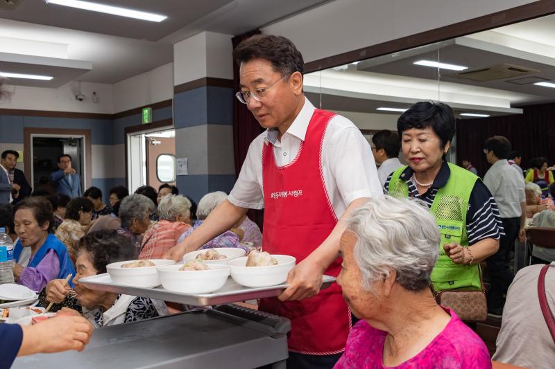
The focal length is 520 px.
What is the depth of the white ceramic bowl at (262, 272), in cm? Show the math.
Edge pixels: (230, 270), (295, 265)
Real size ~ 15.6 cm
Size in pixels = sqrt((295 - 230)**2 + (270 - 265)**2) = 65 px
Distance from the camera = focal length * real size / size in pixels = 520 * 15.6 / 65 = 124.8 cm
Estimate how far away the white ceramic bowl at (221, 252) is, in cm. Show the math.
Edge pixels: (184, 255), (245, 255)
Real size ~ 19.8 cm
Size in pixels = 245 - 184 = 61 px
Distance from the camera = focal length * real size / size in pixels = 520 * 19.8 / 61 = 168.8 cm
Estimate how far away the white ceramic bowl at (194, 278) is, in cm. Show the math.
Edge pixels: (159, 276), (229, 275)
Real size ~ 15.9 cm
Size in pixels = sqrt((229 - 159)**2 + (276 - 275)**2) = 70 px
Distance from the camera = focal length * real size / size in pixels = 520 * 15.9 / 70 = 118.1 cm
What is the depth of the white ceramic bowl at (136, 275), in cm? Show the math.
Edge pixels: (106, 267), (174, 263)
Real size ~ 17.0 cm
Size in pixels = sqrt((174 - 106)**2 + (267 - 263)**2) = 68 px
Distance from the camera = focal length * real size / size in pixels = 520 * 17.0 / 68 = 130.0 cm
